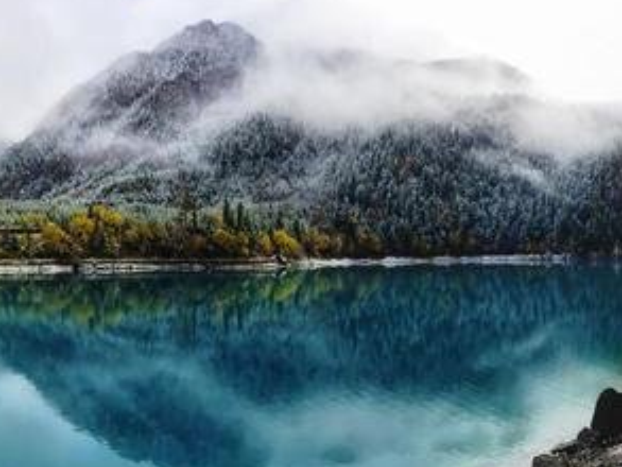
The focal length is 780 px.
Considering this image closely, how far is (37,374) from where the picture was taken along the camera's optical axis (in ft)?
220

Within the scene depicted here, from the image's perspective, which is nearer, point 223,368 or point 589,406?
point 589,406

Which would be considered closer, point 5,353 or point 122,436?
point 122,436

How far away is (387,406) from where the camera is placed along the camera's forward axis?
54409mm

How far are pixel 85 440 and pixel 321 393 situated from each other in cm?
2014

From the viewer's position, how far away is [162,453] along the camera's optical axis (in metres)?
42.8

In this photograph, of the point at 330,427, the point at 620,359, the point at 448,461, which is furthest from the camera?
the point at 620,359

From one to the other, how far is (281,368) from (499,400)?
22087mm

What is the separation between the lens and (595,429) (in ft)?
131

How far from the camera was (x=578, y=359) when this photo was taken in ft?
245

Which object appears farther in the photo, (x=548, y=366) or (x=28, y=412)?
(x=548, y=366)

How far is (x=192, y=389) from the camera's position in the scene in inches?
2432

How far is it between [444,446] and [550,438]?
19.6ft

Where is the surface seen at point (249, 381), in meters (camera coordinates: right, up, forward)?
(-5.27, -12.43, 65.25)

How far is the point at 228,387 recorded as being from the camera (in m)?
62.8

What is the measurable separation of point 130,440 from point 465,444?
19.2m

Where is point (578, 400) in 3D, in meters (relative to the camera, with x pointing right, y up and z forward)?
(18.47, -11.60, 55.48)

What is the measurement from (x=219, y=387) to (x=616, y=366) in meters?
34.1

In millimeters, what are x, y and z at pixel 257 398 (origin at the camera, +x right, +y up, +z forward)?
(-4064, -12373, 58288)

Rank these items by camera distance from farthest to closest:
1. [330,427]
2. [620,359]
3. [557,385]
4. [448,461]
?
[620,359] > [557,385] > [330,427] > [448,461]

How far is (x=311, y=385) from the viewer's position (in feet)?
207

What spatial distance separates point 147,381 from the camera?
6526 cm

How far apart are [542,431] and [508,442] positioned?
3.49 metres
